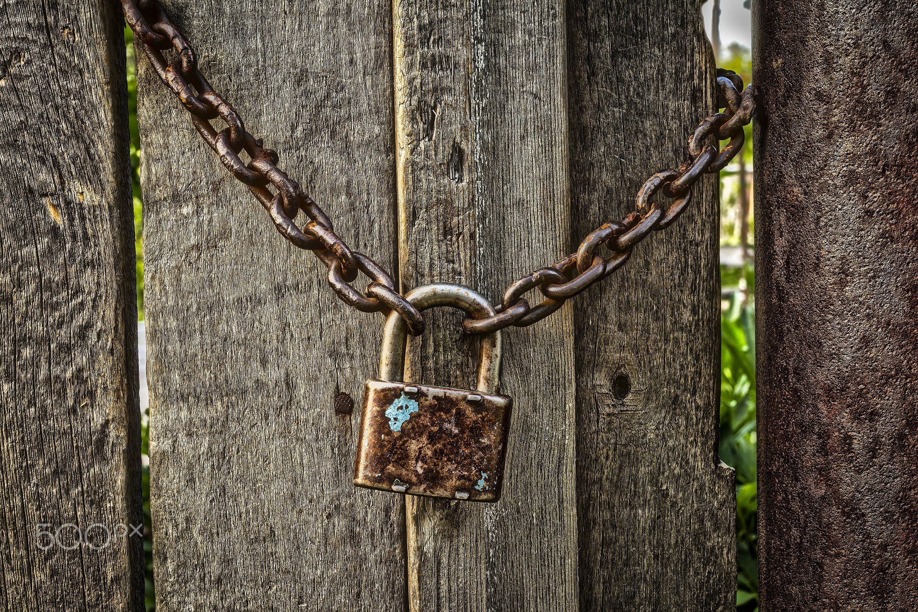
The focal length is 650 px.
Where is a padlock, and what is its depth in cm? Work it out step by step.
Position in the image: (434, 417)
Endpoints: (429, 494), (445, 283)
Apparent size = sqrt((445 - 429)^2 + (494 - 283)^2) = 212 px
Actual size ≈ 8.9 cm
Depth = focal length * actual size / apparent size = 650 * 8.9 / 212 = 27.3 cm
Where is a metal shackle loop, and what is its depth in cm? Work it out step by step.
Position in the image: (435, 300)
Endpoints: (383, 330), (500, 334)
Apparent size = sqrt((500 - 383)^2 + (334 - 330)^2) = 117 px
Actual size ≈ 5.0 cm
Depth = focal length * actual size / apparent size = 650 * 5.0 / 117 = 27.8 cm
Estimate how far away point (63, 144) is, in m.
0.308
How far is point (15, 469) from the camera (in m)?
0.312
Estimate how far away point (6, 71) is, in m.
0.304
